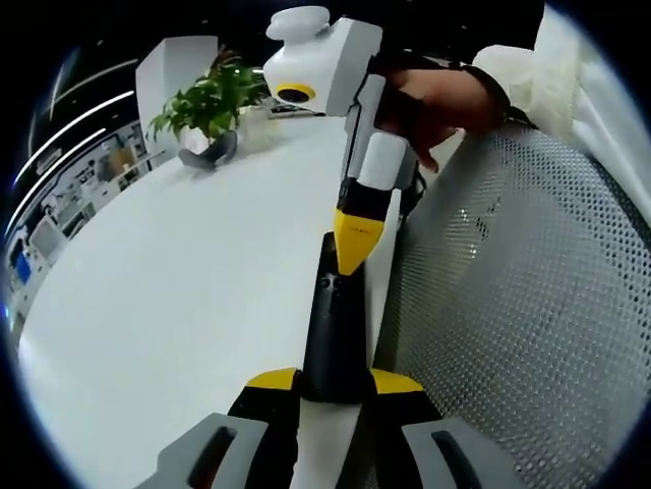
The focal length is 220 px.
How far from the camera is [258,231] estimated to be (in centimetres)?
23.7

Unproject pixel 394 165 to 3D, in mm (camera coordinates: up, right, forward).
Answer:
(50, 30, 102)

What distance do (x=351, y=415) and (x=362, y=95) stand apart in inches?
7.39

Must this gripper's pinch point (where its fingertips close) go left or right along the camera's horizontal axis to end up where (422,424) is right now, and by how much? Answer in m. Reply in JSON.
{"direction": "right", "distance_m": 0.031}

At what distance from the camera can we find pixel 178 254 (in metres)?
0.213

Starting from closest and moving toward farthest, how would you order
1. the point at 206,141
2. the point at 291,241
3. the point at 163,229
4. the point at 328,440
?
the point at 328,440 < the point at 291,241 < the point at 163,229 < the point at 206,141

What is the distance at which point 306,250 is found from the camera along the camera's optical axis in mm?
211

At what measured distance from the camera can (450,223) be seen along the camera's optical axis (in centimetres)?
14.8

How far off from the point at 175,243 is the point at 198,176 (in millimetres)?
307

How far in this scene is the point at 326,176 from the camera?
35.2 centimetres

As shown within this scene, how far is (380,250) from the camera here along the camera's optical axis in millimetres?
209

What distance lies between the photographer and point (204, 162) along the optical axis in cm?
40.3

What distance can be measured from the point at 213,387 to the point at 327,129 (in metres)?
0.886

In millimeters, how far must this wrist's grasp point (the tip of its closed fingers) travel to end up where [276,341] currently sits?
44

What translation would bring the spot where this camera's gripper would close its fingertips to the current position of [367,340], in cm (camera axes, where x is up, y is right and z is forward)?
(-0.3, 2.4, 1.5)

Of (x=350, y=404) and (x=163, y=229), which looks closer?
(x=350, y=404)

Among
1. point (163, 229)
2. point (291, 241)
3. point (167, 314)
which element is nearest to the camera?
point (167, 314)

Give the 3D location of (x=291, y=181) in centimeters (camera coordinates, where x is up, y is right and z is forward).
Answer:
(13.5, -7.6, 34.1)

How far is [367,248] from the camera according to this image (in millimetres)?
137

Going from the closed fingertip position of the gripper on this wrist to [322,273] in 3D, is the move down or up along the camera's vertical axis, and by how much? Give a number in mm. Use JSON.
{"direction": "up", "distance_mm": 42}

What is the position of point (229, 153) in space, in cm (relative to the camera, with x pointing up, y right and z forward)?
(29.4, -29.0, 47.6)

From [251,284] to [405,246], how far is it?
0.150 metres

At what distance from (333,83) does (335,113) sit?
38mm

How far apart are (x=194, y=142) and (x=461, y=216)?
2.424ft

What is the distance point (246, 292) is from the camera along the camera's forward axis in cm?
17.2

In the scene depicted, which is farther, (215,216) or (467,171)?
(215,216)
